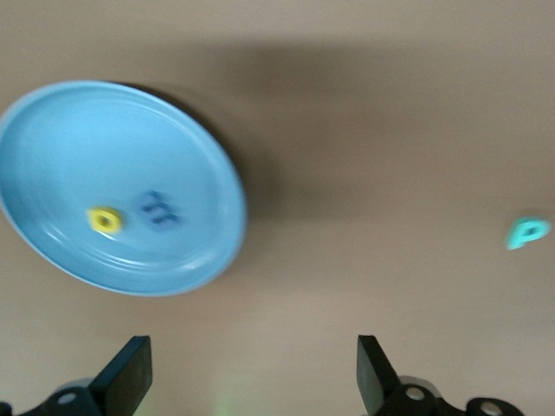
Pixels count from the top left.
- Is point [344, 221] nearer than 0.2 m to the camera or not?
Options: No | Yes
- No
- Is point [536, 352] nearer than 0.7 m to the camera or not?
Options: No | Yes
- Yes
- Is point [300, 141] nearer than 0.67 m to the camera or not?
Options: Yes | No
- Yes
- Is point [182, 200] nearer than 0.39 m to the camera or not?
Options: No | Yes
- Yes
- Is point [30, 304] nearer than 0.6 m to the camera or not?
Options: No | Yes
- Yes
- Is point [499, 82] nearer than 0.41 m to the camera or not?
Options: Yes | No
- Yes
